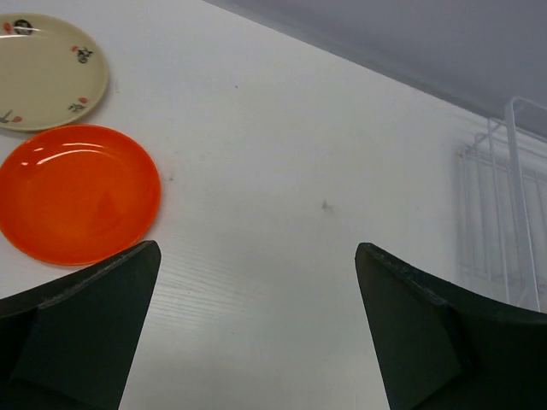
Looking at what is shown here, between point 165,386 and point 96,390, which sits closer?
point 96,390

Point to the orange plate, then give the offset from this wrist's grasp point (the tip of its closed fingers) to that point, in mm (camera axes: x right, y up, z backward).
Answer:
[77, 193], offset (-194, 34, -193)

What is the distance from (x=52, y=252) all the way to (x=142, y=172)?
116 mm

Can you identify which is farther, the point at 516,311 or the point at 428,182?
the point at 428,182

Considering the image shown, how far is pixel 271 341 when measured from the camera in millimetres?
350

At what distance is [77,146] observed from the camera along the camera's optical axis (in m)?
0.353

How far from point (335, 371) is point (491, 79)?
0.534 m

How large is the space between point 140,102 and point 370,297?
0.370m

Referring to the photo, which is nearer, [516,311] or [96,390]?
[516,311]

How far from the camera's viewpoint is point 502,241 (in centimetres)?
47.8

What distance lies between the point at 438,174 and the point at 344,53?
243mm

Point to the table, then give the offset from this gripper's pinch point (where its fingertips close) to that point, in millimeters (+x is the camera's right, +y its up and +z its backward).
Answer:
(282, 155), offset (21, 88, -281)

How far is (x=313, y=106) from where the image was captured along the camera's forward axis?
18.58 inches

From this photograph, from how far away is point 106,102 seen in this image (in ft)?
1.271

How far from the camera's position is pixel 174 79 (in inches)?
16.65

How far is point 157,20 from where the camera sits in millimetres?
447

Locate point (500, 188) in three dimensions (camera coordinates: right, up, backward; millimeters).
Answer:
(366, 35, -525)

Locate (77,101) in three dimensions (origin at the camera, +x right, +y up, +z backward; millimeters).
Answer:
(-218, 123, -373)

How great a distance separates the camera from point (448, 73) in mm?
561
